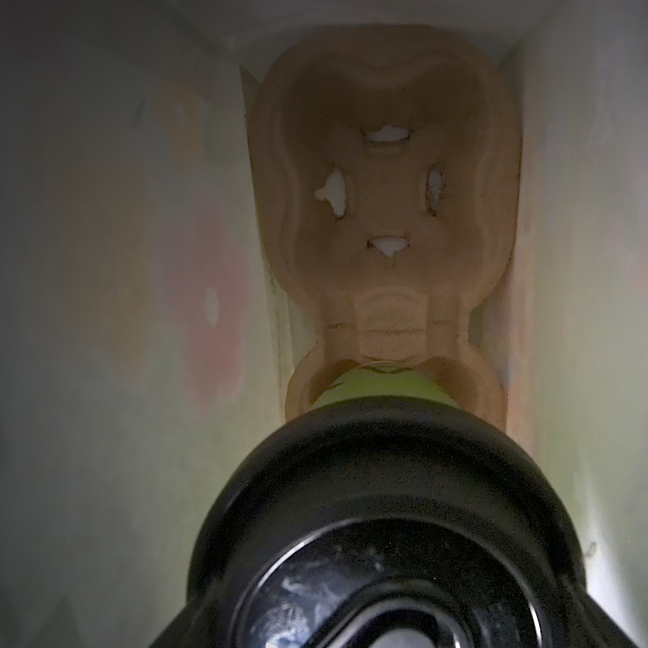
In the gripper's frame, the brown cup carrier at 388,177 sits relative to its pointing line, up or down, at 66 mm up.
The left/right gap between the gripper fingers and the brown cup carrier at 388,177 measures 3 mm right.
